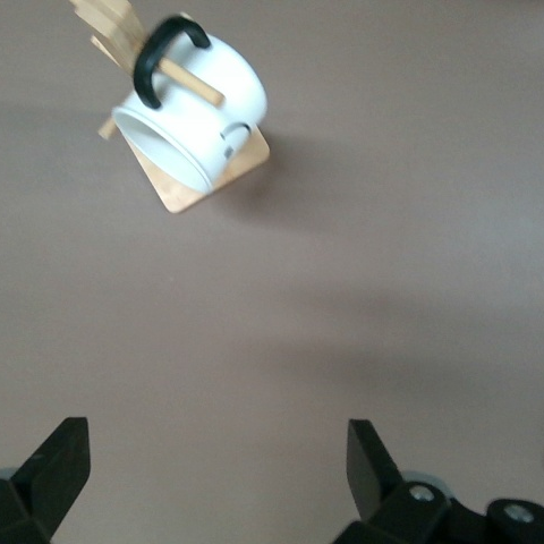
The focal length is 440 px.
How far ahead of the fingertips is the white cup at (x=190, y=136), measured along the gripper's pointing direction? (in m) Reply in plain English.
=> The forward offset of the white cup at (x=190, y=136) from the gripper's fingertips along the gripper's axis is 0.158 m.
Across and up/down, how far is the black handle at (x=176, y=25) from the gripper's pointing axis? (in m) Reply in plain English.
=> To line the gripper up with the black handle at (x=176, y=25) in its own frame, it should move 0.035 m to the left and 0.212 m up.
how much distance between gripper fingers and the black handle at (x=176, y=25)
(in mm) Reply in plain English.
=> From the fingertips, the distance to the black handle at (x=176, y=25) comes to 253 mm.
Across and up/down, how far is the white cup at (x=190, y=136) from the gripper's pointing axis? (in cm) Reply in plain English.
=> In the gripper frame, pointing the fingers straight at the white cup at (x=190, y=136) calls for a shift of 2.9 cm to the left and 14.8 cm up.
